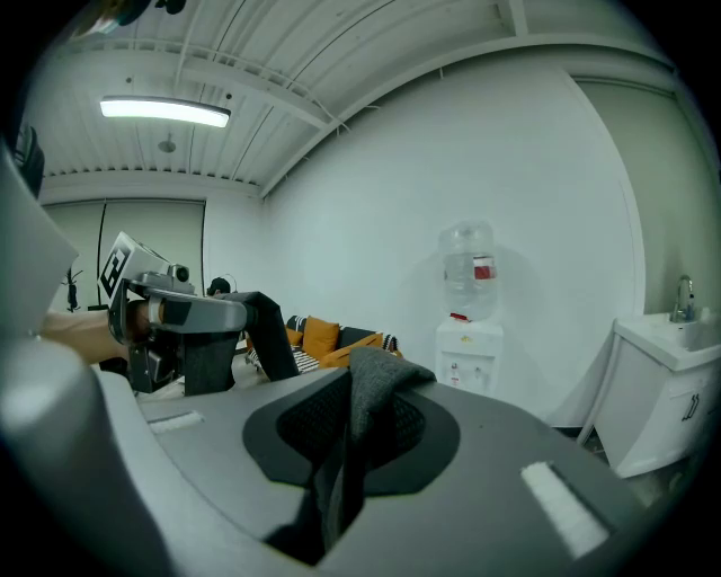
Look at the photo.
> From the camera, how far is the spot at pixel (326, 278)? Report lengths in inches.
69.3 inches.
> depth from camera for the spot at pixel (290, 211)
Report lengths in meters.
2.245 meters.
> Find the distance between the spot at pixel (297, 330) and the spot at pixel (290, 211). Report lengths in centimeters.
166.8 centimeters.
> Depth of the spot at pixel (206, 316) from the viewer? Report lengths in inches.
4.4 inches.
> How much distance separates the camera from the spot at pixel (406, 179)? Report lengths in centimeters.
112.3 centimeters.
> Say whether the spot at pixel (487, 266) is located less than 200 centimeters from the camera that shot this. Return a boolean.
True
